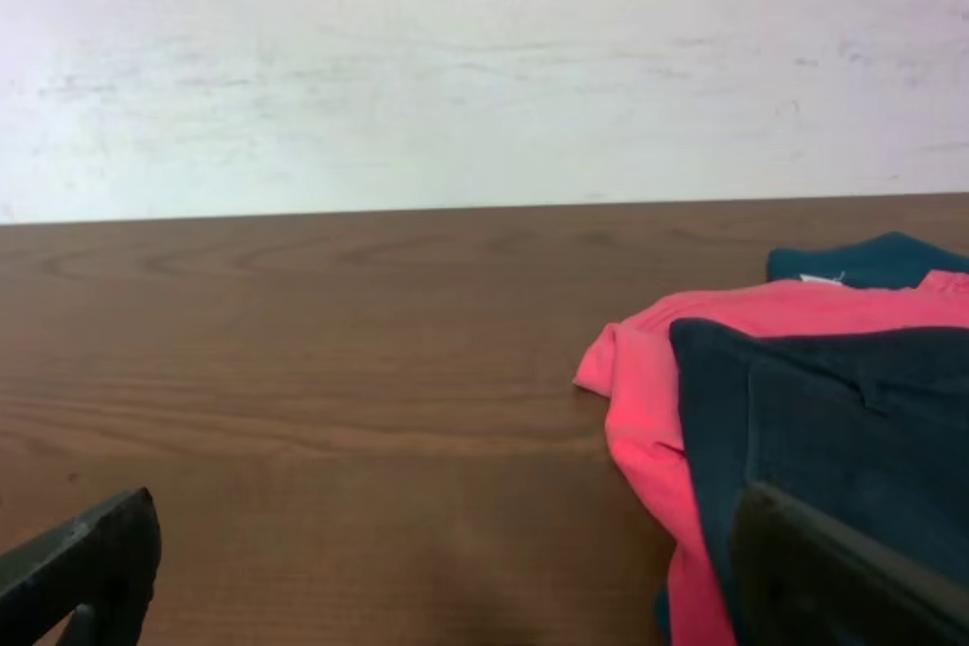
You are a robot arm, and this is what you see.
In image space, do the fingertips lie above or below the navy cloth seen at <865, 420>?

Below.

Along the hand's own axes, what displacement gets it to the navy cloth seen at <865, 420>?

Right 21.4 centimeters, then down 9.5 centimeters, then forward 17.3 centimeters.

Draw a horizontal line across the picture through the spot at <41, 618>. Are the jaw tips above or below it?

Above.

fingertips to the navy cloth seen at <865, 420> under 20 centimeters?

No.

